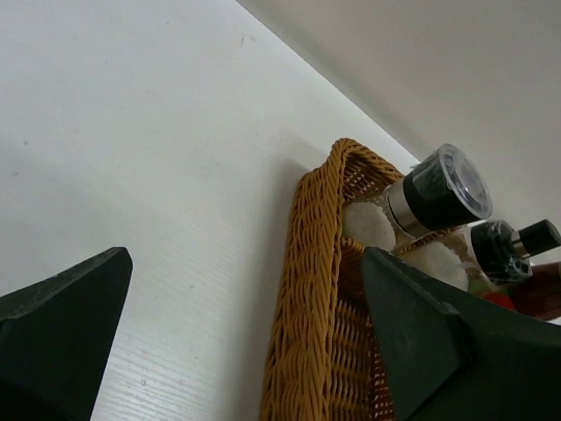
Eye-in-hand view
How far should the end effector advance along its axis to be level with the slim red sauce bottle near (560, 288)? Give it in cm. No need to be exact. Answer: 8 cm.
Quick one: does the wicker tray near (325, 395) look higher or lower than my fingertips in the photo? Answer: Lower.
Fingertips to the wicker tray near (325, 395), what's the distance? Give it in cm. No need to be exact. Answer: 13 cm.
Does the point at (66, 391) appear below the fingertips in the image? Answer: Yes.
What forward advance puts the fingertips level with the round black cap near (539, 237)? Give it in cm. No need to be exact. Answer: 11 cm.
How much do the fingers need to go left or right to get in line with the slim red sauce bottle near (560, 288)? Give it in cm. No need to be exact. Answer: Right: 26 cm.
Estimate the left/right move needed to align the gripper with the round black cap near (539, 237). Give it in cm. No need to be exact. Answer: Right: 24 cm.
